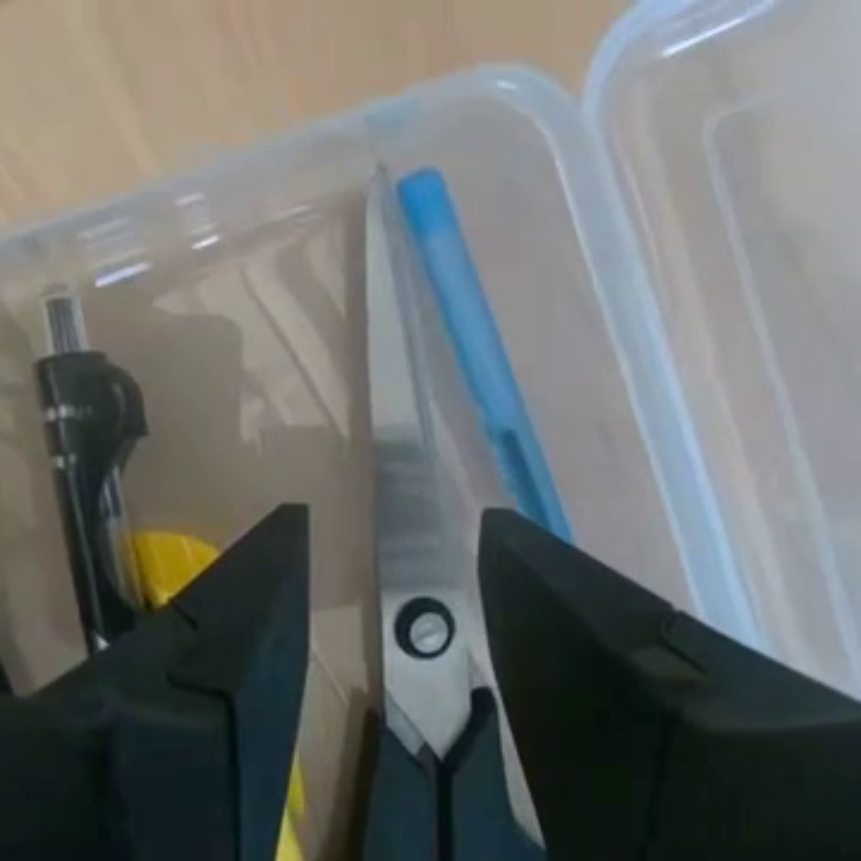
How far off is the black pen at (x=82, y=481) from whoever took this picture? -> approx. 12.3 cm
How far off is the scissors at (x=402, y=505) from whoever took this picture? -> approx. 14.0 cm
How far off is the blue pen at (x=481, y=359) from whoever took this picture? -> approx. 14.3 cm
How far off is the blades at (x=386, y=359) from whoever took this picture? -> approx. 13.9 cm
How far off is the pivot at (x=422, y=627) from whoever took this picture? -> approx. 14.1 cm
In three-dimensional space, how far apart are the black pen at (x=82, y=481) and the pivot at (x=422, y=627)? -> approx. 6.5 cm
